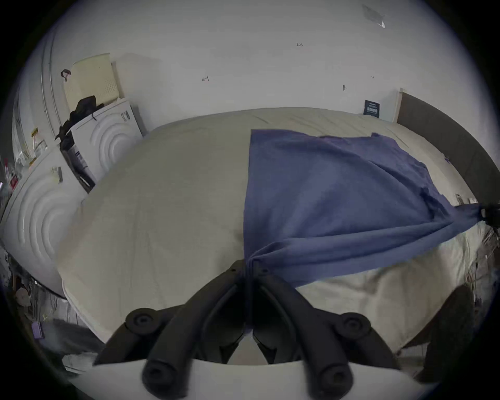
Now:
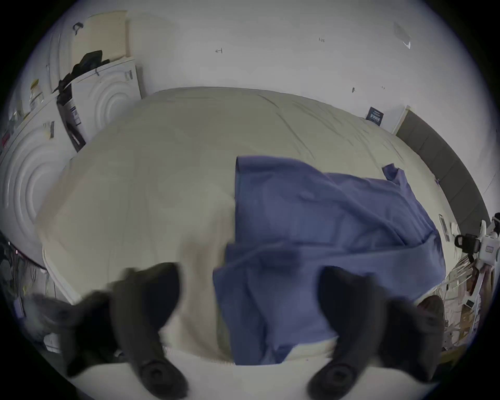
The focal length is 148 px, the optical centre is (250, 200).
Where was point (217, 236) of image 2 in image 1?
[211, 267]
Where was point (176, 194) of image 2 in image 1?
[174, 229]
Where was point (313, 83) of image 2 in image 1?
[303, 91]
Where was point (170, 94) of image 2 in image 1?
[168, 129]
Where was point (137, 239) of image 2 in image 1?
[142, 273]
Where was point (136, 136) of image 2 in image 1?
[138, 176]
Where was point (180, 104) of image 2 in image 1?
[177, 138]
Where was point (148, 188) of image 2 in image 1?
[150, 226]
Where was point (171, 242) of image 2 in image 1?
[170, 275]
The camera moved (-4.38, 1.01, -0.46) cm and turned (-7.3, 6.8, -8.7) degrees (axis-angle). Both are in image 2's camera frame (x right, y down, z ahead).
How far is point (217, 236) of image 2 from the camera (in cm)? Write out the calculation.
Same point in image 1: (211, 267)
Lens distortion: too large to triangulate
Depth by eye ≈ 19.7 cm
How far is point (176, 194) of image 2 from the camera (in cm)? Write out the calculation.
Same point in image 1: (174, 229)
Lens distortion: too large to triangulate
Depth by eye ≈ 23.0 cm
